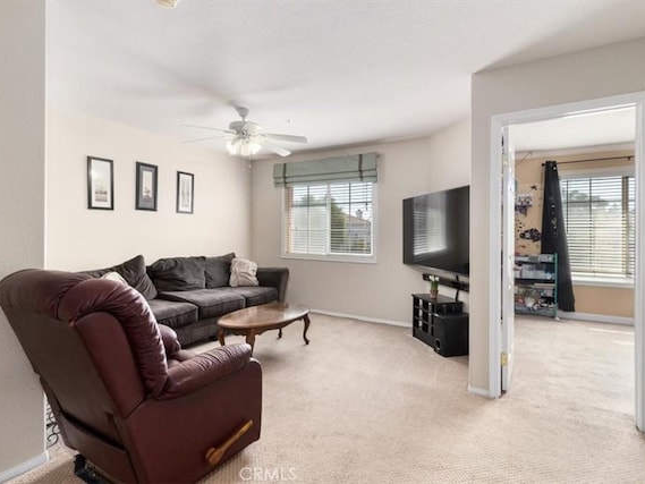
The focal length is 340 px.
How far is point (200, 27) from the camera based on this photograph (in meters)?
2.00

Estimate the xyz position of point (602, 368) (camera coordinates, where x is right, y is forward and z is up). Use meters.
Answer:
(2.59, 3.14, -1.17)

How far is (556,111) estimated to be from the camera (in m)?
2.30

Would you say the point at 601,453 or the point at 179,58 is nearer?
the point at 601,453

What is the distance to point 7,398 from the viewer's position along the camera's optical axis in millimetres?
1641

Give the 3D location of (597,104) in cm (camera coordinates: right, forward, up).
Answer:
(177, 219, 88)

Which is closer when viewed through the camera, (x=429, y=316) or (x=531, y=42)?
(x=531, y=42)

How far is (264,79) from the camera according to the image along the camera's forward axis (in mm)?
2700

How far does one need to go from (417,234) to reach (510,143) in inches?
61.2

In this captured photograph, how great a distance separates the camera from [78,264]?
3.50 m

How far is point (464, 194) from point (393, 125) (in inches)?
47.3

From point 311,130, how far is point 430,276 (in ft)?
7.39

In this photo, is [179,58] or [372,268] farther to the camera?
[372,268]

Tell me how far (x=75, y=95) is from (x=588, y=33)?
3.92m

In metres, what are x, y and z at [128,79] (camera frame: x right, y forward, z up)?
(-1.54, 2.69, 1.29)

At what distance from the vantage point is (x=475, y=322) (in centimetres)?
260

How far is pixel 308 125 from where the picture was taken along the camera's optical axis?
3.86 metres

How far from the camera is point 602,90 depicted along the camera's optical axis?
7.16ft

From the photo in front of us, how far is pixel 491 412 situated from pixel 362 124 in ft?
9.83

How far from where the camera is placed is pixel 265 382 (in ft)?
9.07

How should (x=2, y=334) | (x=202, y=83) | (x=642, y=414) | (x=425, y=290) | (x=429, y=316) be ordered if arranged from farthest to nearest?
(x=425, y=290) > (x=429, y=316) > (x=202, y=83) > (x=642, y=414) > (x=2, y=334)

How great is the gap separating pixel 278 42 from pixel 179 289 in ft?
9.79

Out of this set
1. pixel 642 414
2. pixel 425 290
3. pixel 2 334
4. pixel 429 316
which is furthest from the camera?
pixel 425 290
